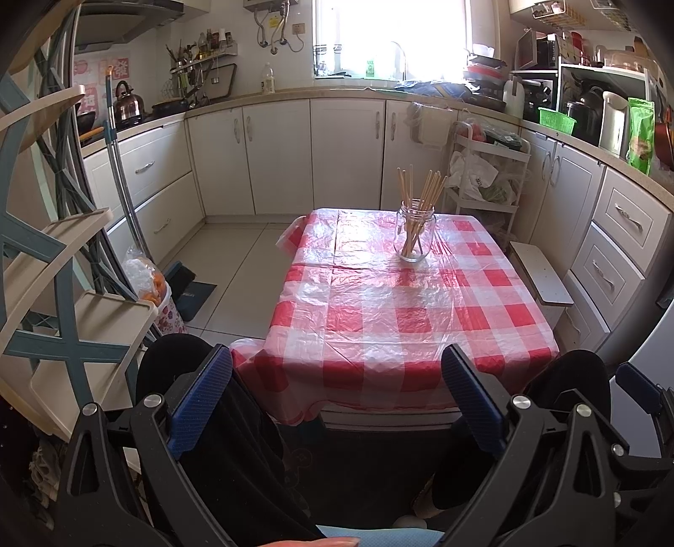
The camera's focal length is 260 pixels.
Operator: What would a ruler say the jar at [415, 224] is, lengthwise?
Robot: Best guess, 13.3cm.
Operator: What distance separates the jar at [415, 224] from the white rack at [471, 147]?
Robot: Close to 72.3cm.
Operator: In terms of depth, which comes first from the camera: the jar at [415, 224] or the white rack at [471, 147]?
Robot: The jar is the nearer one.
